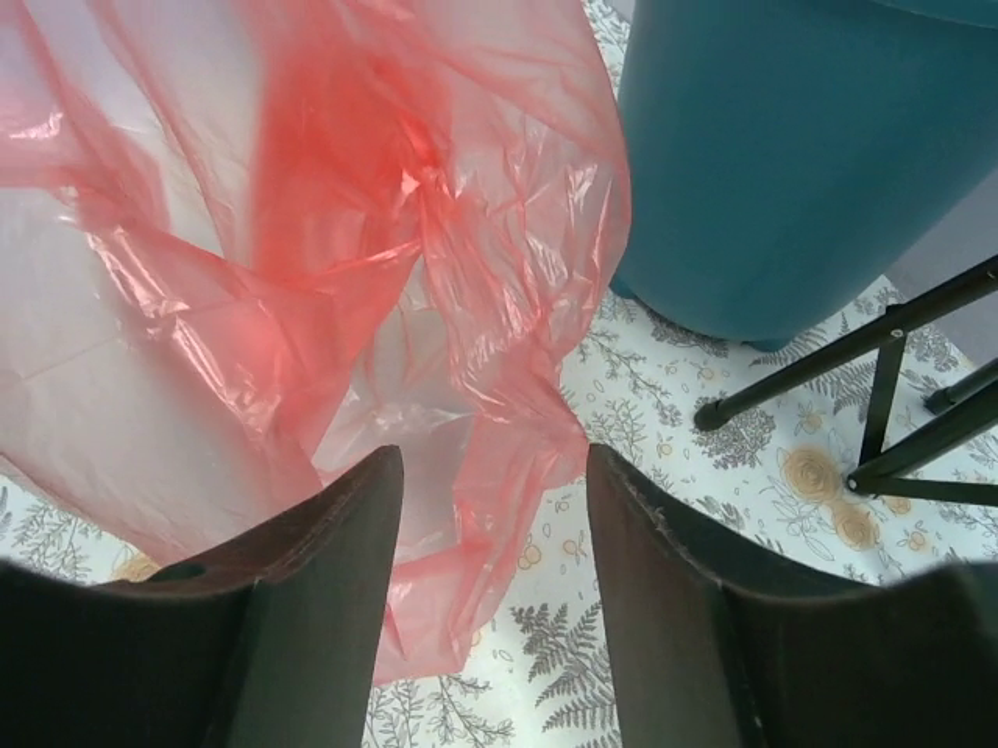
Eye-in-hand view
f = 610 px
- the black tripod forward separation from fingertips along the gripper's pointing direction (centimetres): 11.1
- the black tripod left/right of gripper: right
